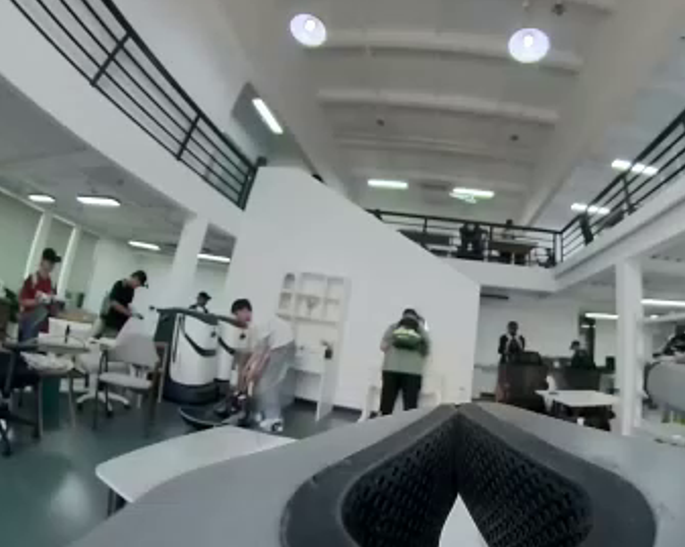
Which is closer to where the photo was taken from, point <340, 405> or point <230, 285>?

Point <340, 405>

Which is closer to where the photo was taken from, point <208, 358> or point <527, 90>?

Point <208, 358>

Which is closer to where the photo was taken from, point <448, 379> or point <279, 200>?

Point <448, 379>

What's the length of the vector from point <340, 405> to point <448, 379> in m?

1.42 metres

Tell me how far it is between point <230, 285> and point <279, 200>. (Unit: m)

1.44 metres

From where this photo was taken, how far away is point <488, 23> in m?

3.53 metres

